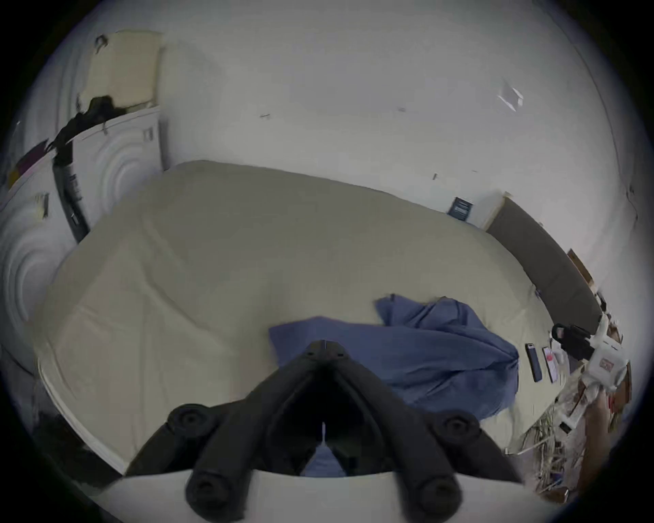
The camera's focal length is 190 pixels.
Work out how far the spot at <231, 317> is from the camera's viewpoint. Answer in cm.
30.2 centimeters
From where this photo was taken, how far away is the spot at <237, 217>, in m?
0.508 meters
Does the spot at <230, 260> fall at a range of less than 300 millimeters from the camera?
no
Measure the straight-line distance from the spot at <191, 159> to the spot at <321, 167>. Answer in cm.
80.6 centimeters
